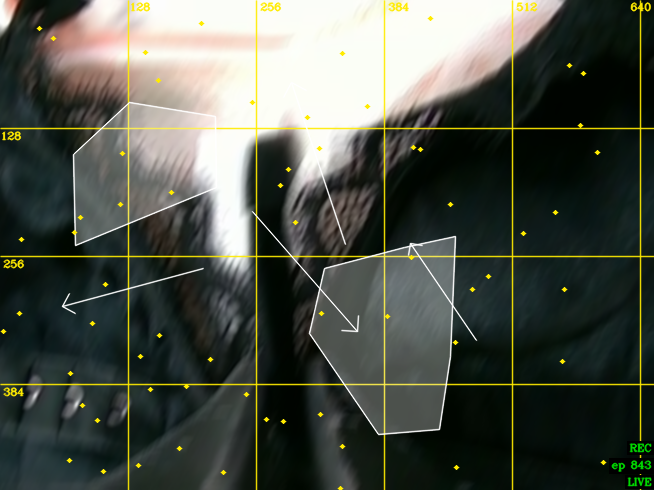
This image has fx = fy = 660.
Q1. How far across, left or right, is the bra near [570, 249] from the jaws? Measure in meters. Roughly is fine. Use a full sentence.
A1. The horizontal offset in the image from the tool tip to the bra near [570, 249] is 0.05 meters to the right.

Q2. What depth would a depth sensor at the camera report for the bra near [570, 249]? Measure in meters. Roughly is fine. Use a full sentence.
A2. Relative to the camera, the bra near [570, 249] sits at a depth of 0.11 meters.

